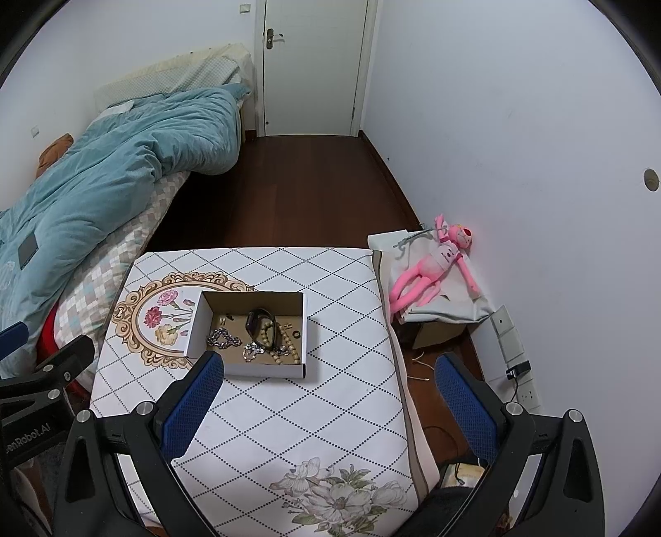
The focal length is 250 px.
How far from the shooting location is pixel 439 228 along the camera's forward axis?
869mm

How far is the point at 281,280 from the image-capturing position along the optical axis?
1.604 ft

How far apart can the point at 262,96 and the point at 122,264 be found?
189.4 cm

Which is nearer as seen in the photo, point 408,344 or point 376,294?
point 376,294

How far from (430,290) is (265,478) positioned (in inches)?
29.83

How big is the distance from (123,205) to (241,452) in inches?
24.69

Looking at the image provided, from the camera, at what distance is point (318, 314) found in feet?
1.474

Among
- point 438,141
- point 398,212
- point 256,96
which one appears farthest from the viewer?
point 256,96

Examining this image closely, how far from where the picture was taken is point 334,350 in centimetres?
41.0

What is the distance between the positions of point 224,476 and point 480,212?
0.965 meters

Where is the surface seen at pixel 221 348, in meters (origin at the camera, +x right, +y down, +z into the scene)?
(-0.180, 0.114, 0.389)

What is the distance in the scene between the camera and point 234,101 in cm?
124.2

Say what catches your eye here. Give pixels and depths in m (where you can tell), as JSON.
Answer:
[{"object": "teal duvet", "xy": [103, 174]}, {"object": "silver chain", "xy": [223, 338]}, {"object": "shallow white cardboard box", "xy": [193, 326], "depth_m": 0.342}, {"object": "pink plush toy", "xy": [434, 269], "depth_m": 0.822}, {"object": "beige bead string", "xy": [295, 352]}, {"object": "black band", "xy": [254, 324]}]

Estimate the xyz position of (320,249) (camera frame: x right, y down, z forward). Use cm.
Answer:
(-1.8, -6.8, 54.8)

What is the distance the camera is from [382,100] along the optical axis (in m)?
1.444

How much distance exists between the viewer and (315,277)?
0.500 metres

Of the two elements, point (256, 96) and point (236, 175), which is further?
point (256, 96)

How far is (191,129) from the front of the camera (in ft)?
2.800
